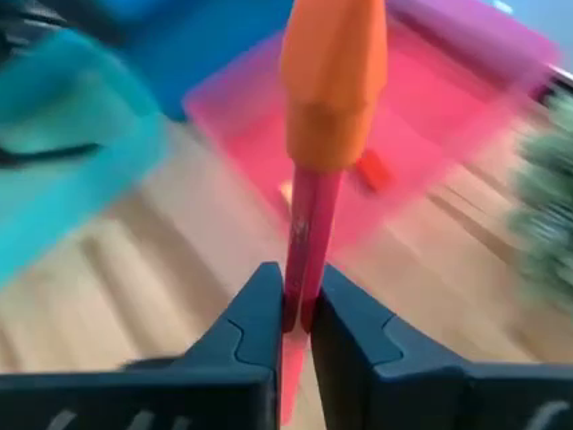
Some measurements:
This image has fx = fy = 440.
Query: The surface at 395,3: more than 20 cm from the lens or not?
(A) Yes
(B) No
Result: A
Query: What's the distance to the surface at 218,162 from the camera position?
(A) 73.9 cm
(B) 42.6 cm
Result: B
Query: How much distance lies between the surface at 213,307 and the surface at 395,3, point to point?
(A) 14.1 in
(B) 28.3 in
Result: A
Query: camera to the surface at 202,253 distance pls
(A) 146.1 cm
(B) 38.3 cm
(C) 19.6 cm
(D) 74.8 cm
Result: B
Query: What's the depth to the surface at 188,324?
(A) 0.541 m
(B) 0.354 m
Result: B
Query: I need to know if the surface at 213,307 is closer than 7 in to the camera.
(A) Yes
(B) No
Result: B
